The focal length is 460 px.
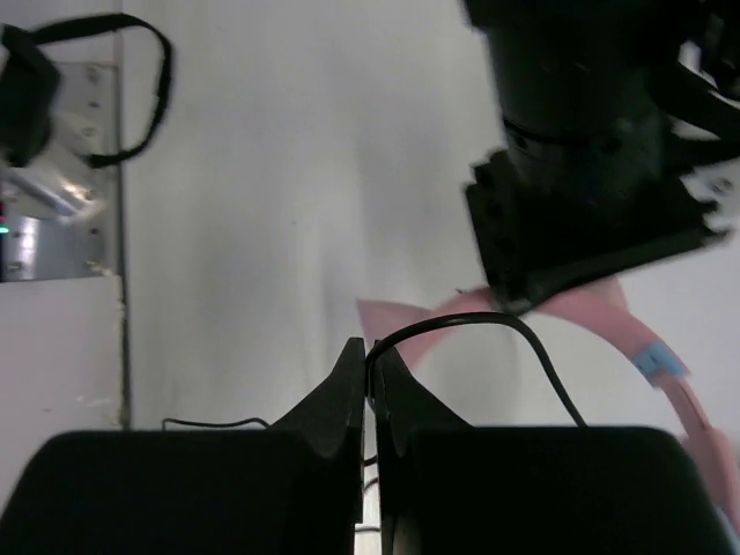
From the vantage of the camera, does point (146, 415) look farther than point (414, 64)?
No

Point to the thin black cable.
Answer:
(463,319)

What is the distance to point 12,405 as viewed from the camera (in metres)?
0.369

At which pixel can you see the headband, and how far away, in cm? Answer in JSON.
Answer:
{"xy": [578, 313], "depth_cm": 27.2}

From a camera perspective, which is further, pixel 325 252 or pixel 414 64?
pixel 414 64

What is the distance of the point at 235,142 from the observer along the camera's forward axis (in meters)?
0.437

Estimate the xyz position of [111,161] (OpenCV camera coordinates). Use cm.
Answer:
(-23.9, -10.9, 40.3)

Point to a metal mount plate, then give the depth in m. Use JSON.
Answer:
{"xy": [58, 186], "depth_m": 0.369}

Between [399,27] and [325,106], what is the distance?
0.127 meters

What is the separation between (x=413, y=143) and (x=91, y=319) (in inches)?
13.44

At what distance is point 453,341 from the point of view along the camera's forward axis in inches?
17.36

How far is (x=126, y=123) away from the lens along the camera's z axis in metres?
0.424

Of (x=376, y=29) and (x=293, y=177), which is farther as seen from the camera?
(x=376, y=29)

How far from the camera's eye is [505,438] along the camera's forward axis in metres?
0.034

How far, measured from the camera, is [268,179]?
17.19 inches

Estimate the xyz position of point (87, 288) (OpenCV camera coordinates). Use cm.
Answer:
(-25.3, 0.5, 39.1)

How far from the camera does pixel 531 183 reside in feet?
0.570

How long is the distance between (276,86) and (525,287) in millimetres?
367

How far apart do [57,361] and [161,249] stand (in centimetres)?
12.6

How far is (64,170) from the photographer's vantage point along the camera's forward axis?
0.365 meters
